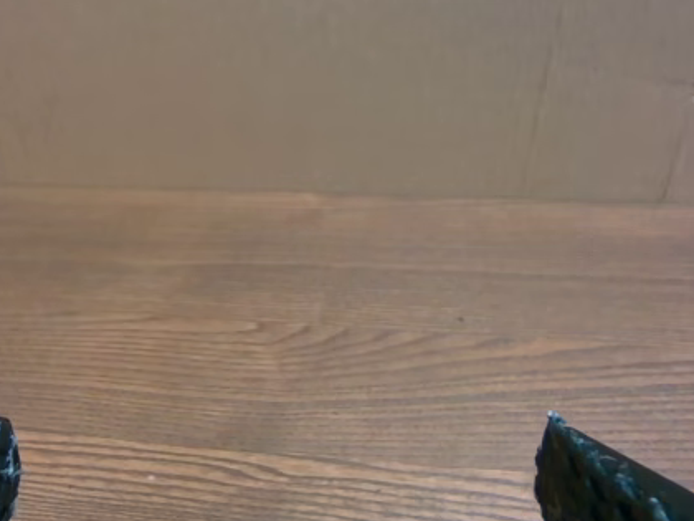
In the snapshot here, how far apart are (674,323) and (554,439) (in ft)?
1.272

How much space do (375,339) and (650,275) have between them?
25.4cm

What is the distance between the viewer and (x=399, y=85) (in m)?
0.568

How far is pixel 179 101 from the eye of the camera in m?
0.583

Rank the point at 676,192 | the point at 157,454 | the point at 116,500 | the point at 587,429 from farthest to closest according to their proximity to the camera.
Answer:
the point at 676,192 → the point at 587,429 → the point at 157,454 → the point at 116,500

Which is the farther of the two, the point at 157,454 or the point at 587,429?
the point at 587,429

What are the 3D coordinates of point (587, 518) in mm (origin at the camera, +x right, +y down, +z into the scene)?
(36, 39, 86)

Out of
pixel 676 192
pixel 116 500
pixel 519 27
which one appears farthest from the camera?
pixel 676 192

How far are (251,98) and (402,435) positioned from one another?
0.406 meters

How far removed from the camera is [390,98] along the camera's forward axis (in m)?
0.575

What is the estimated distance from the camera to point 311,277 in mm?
465

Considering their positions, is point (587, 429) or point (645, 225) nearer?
point (587, 429)

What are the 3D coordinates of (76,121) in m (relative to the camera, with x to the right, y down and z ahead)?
(-0.318, -0.164, 0.597)

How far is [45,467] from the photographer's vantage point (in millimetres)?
282

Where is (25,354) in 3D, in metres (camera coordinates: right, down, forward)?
(-0.232, 0.068, 0.363)

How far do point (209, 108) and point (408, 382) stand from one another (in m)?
0.391

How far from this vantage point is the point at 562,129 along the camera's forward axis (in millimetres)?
585

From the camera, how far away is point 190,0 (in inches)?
20.99

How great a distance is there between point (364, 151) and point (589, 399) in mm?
352

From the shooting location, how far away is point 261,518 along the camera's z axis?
0.872ft

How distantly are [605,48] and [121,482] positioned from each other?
561 millimetres

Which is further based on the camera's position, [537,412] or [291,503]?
[537,412]

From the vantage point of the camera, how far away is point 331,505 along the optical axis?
0.902 feet
